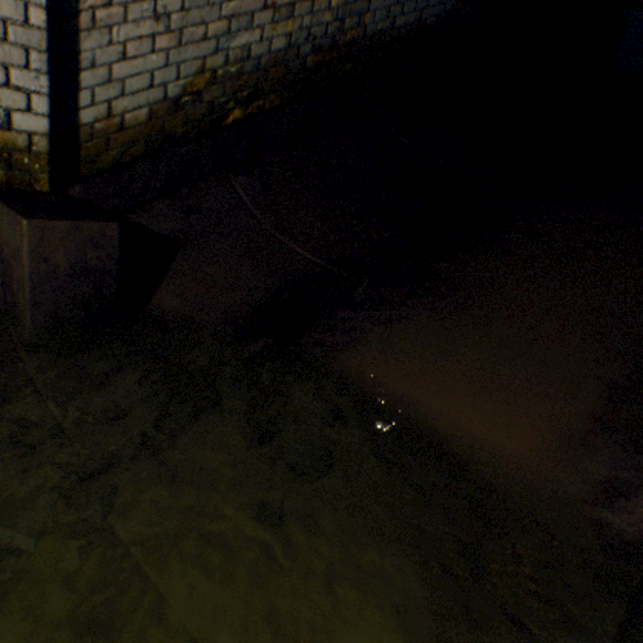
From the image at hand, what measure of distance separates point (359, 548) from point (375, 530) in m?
0.07

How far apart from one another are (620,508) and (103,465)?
5.94 feet

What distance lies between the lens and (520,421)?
1.74 metres

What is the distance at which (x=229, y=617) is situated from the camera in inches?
57.1

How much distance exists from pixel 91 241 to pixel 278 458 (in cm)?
119

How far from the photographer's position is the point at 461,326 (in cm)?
224

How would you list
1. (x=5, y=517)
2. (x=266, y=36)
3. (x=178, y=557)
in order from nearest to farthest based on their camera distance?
1. (x=178, y=557)
2. (x=5, y=517)
3. (x=266, y=36)

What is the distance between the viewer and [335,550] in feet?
5.02

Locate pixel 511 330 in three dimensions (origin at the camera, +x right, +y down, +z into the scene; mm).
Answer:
(875, 43, 2143)

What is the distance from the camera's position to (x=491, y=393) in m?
1.88

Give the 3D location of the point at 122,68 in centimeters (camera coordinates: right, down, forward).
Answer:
(-108, -140, 289)

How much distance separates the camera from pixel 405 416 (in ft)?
6.19

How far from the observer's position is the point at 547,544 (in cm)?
138

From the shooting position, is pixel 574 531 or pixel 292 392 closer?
pixel 574 531

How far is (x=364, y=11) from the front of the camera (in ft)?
12.4

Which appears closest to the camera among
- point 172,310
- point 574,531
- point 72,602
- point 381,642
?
point 381,642

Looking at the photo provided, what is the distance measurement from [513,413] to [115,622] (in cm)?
143

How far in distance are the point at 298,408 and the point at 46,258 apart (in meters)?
1.15

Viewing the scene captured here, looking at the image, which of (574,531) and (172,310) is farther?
(172,310)

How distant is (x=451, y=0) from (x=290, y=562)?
4795mm

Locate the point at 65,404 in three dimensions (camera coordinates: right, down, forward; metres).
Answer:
(-1.04, 0.35, 2.19)

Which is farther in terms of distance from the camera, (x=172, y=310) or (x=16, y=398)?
(x=172, y=310)

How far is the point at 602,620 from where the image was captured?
119cm
